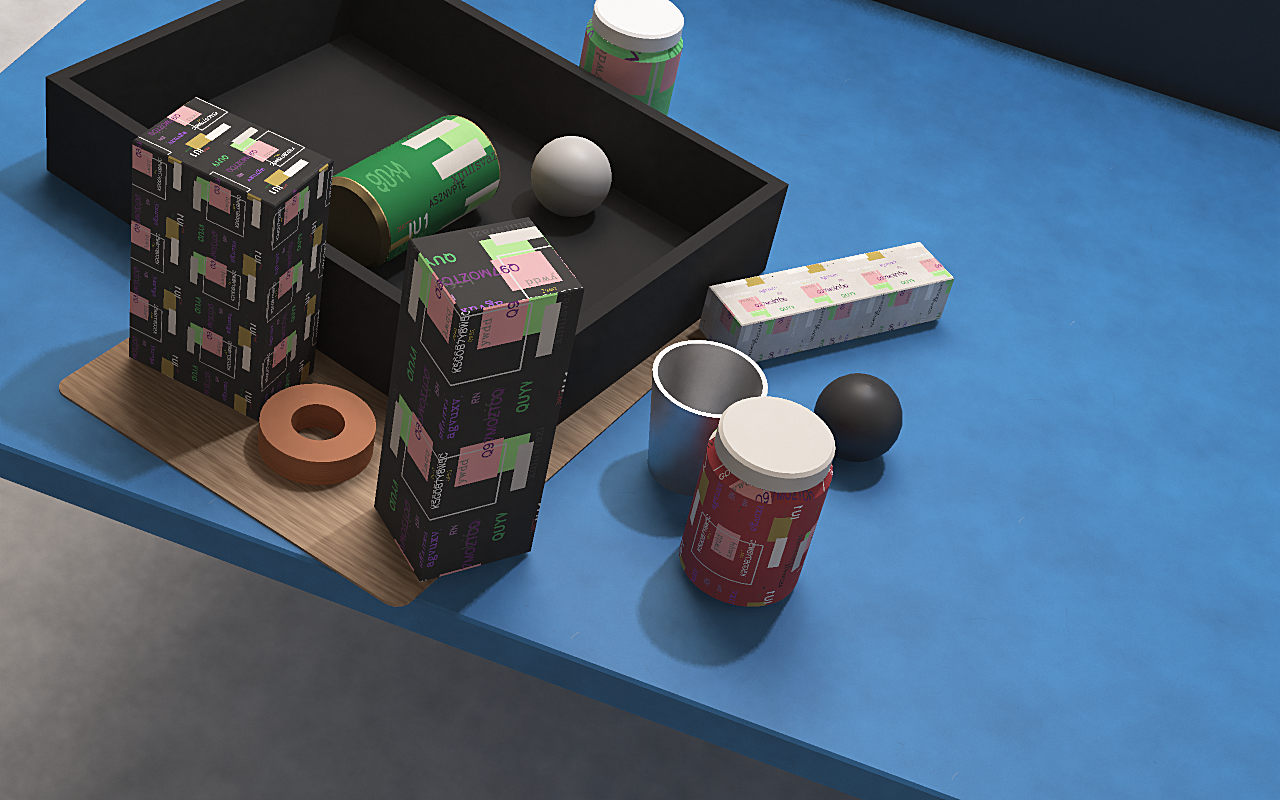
### From this vantage point, how far off is the ball @ <571, 176>? Answer in a sentence.
It's roughly 1.40 m from the lens.

### From this vantage point, how far off is the box @ <474, 394>? Answer in a sentence.
It's roughly 1.07 m from the lens.

### From this vantage point, how far off is the jar @ <757, 501>? Answer in a sentence.
It's roughly 1.12 m from the lens.

### From this vantage point, how far off is pixel <432, 5>? Answer in a sentence.
It's roughly 1.50 m from the lens.

### From this vantage point, how far off is the can @ <411, 190>? Answer in a sentence.
It's roughly 1.33 m from the lens.

### From this vantage point, how far off is pixel <263, 275>? Answer in a sentence.
It's roughly 1.15 m from the lens.

### How far are the box @ <474, 394> and the can @ <411, 190> from each other? Tell me briefly.
Somewhere around 0.30 m.

### How far away from the viewer does pixel <775, 345> sit? Answer in a sentence.
Pixel <775, 345> sits about 1.35 m away.

